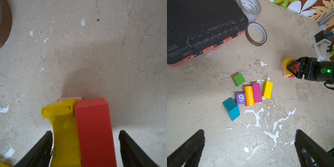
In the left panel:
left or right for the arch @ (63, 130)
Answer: From what I can see, left.
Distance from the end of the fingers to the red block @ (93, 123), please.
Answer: It measures 26 mm.
